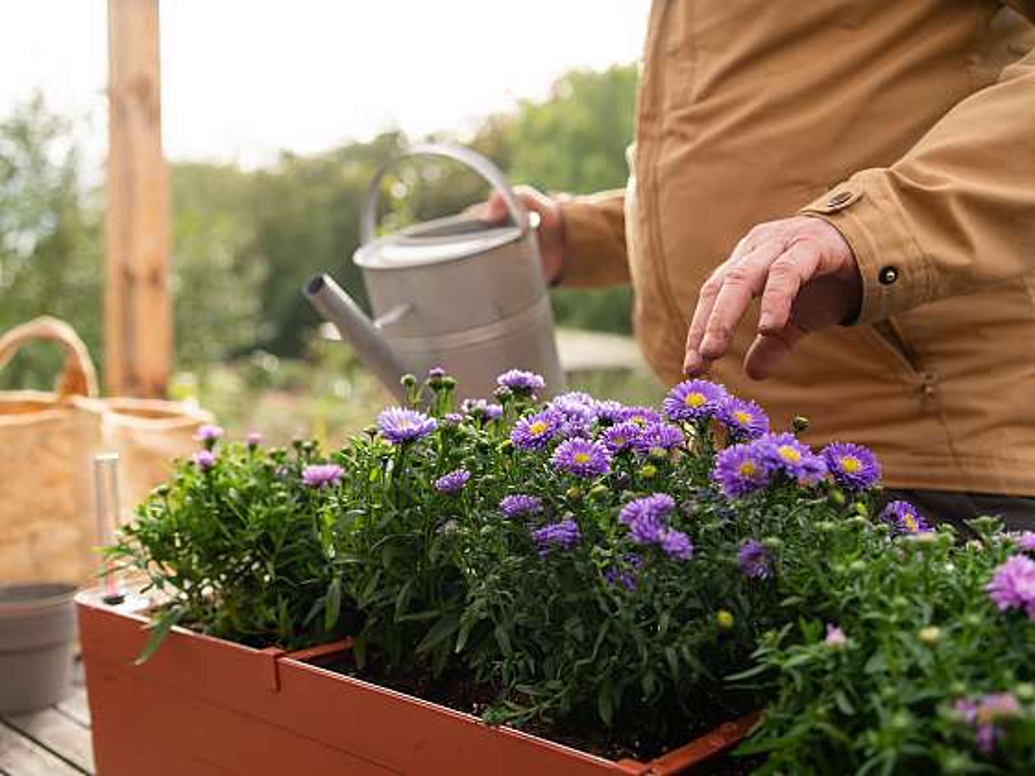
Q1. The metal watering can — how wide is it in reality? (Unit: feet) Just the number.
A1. 1.0

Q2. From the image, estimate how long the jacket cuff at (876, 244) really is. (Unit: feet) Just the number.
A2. 0.4

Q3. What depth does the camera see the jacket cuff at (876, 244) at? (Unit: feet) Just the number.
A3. 5.3

